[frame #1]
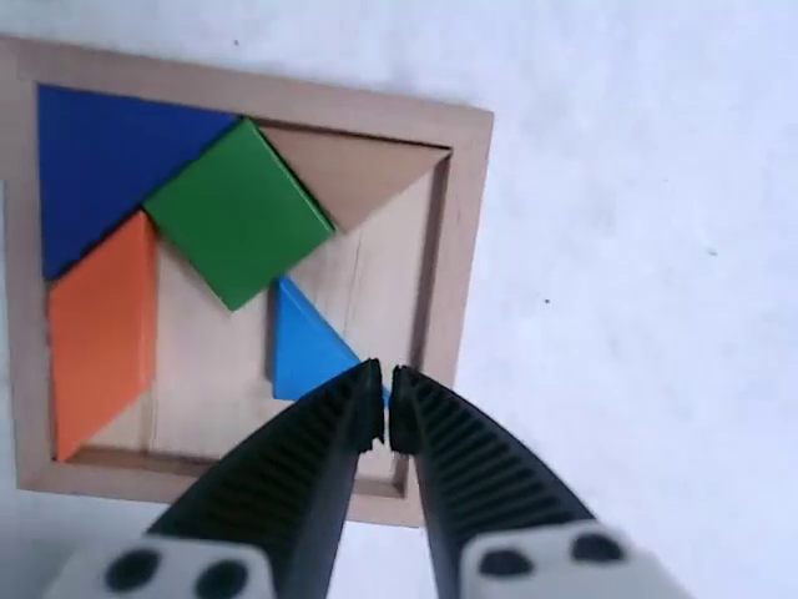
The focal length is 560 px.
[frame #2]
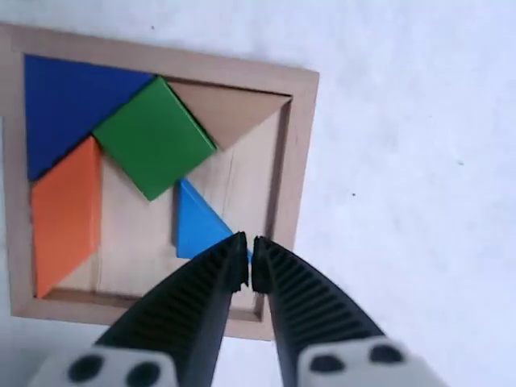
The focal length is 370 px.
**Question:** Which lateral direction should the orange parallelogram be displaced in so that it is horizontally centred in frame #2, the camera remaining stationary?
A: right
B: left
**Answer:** A

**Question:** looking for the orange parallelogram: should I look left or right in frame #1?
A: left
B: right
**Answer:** A

